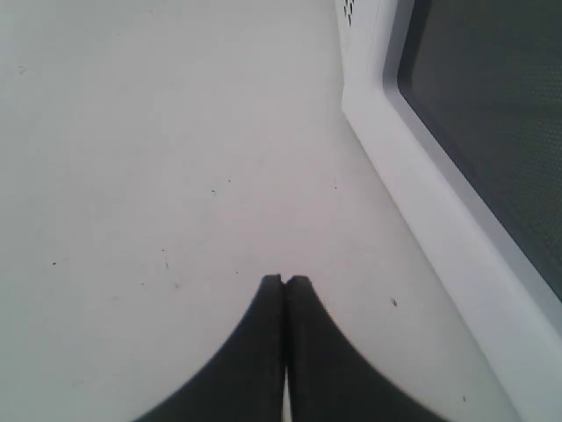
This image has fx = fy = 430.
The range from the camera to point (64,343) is 0.219 m.
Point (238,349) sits 0.080 m from the camera.
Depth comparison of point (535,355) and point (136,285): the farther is point (136,285).
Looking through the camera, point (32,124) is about 0.355 m away.
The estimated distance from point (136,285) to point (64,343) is 0.045 m.
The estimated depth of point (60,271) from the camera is 0.251 m.
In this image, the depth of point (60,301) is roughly 0.236 m.
